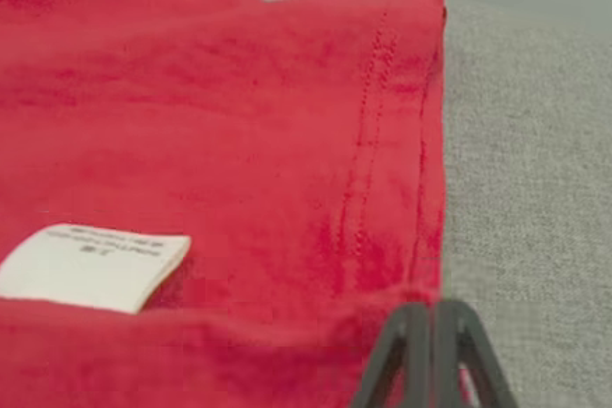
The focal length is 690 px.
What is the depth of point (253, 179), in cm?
16.8
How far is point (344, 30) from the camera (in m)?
0.21
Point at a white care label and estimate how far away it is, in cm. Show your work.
Pixel: (80, 266)
Endpoints: (5, 258), (166, 275)
Size in the image = sqrt((166 - 5)^2 + (275 - 258)^2) = 162 px
Actual size ≈ 3.1 cm
Distance = focal length * actual size / size in the image = 690 * 3.1 / 162 = 13.2 cm
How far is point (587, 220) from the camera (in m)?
0.19
